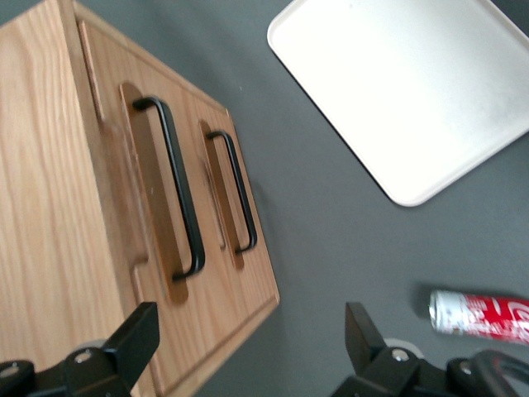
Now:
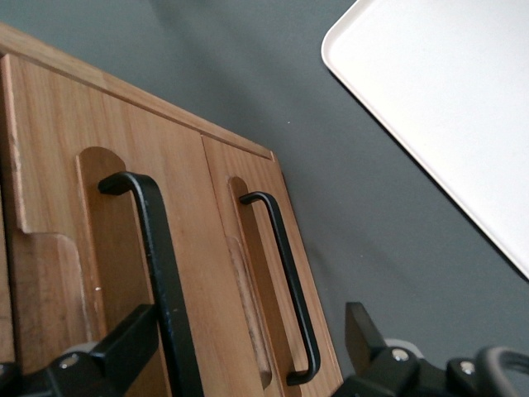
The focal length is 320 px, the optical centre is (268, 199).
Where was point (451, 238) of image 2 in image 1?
[347, 173]
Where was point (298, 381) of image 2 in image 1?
[242, 252]
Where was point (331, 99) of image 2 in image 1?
[272, 72]
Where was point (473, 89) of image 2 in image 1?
[366, 72]
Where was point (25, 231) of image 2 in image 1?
[102, 118]
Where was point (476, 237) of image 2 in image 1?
[362, 172]
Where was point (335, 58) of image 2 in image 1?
[276, 42]
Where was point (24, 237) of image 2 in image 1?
[100, 121]
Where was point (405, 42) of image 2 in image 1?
[325, 35]
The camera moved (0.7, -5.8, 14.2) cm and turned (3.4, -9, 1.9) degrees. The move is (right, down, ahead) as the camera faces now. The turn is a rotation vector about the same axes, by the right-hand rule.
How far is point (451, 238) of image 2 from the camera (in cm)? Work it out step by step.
Same point in image 1: (347, 173)
Lens distortion: small
With the camera's turn undone = (347, 173) rotated by (-3.4, 9, -1.9) degrees = (402, 188)
Disparity in y = 188 - 238 = -50 px
Pixels from centre = 188 - 199 = -11 px
Depth = (focal length * move down - pixels from centre * move ahead) / disparity = (320 * (-5.8) - (-11) * 14.2) / (-50) = (-1856 - (-156.2)) / (-50) = -1699.8 / (-50) = 34.0 cm
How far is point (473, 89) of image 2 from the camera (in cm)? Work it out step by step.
Same point in image 1: (366, 72)
Lens distortion: small
With the camera's turn undone = (366, 72) rotated by (-3.4, 9, -1.9) degrees = (417, 82)
Disparity in x = 417 - 473 = -56 px
Pixels from centre = 417 - 268 = 149 px
Depth = (focal length * move right - pixels from centre * move ahead) / disparity = (320 * 0.7 - 149 * 14.2) / (-56) = (224 - 2115.8) / (-56) = -1891.8 / (-56) = 33.8 cm
